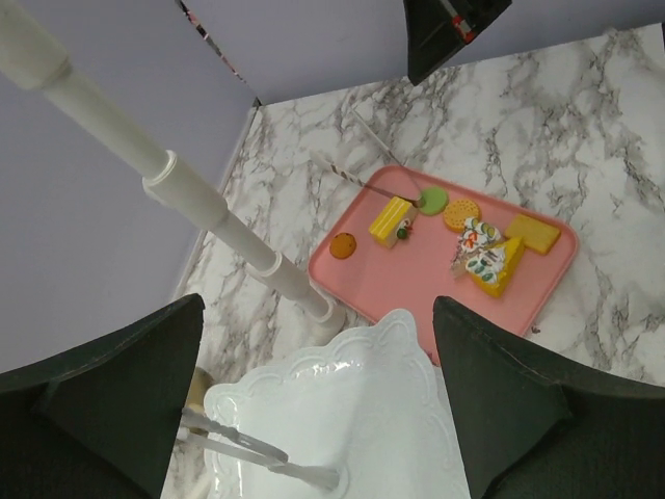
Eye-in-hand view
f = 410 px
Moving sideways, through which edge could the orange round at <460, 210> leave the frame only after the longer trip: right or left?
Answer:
left
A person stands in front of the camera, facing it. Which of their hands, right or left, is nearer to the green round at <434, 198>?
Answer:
left
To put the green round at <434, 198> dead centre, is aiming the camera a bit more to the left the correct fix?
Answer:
no
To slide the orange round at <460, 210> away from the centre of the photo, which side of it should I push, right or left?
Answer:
left
